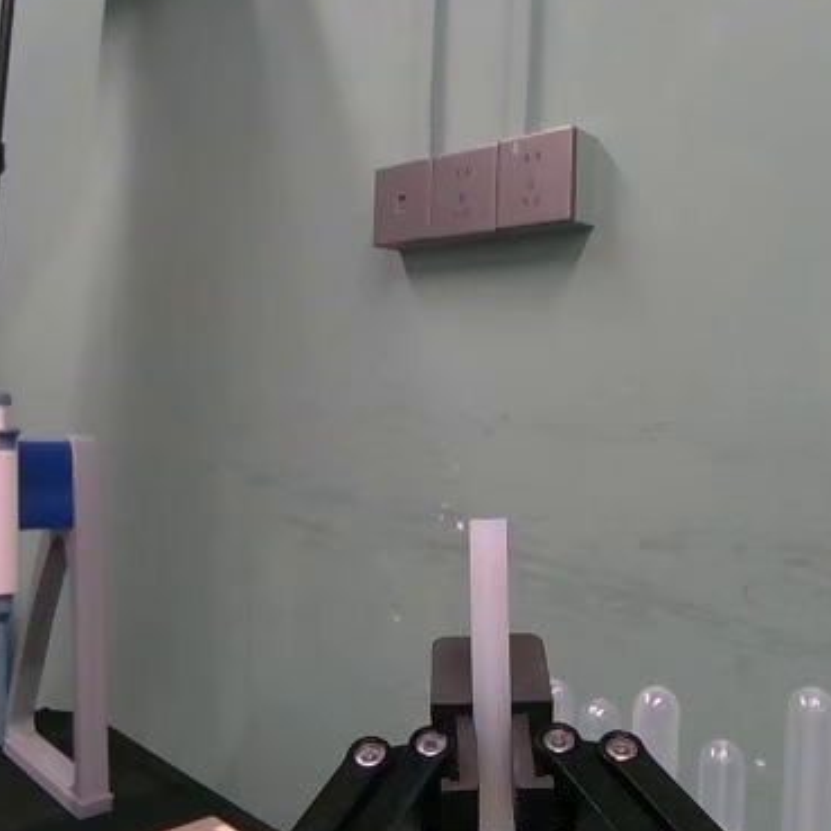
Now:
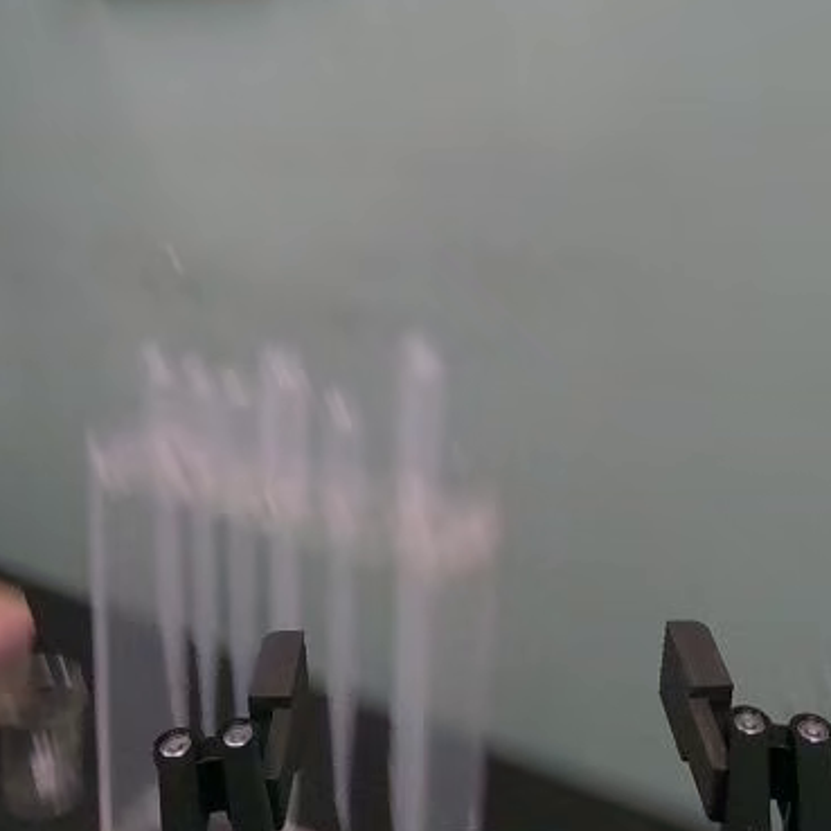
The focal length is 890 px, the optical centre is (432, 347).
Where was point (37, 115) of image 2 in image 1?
[345, 390]
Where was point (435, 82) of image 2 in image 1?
[735, 369]
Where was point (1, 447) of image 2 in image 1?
[276, 701]
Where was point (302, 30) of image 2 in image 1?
[599, 319]
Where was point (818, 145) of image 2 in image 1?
out of view
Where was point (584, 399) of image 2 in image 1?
out of view
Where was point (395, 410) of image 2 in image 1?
[690, 710]
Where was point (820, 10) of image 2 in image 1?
out of view
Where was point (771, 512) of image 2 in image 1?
out of view
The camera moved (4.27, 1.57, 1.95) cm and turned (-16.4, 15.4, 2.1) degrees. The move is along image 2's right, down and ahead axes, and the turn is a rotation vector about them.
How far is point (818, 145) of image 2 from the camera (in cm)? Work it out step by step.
Match in image 1: out of view, so can't triangulate
Depth: about 57.9 cm
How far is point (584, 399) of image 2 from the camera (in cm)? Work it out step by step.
Match in image 1: out of view, so can't triangulate
Depth: about 68.8 cm
